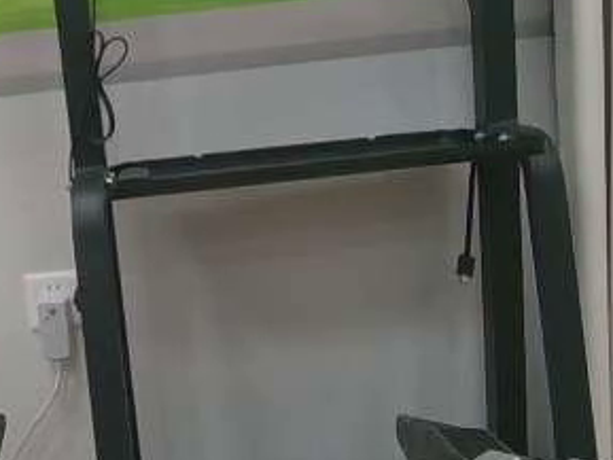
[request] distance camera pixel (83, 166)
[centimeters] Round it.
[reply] 101 centimeters
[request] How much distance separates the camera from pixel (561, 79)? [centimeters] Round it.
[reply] 115 centimeters
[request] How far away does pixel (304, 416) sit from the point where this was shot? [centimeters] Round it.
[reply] 127 centimeters
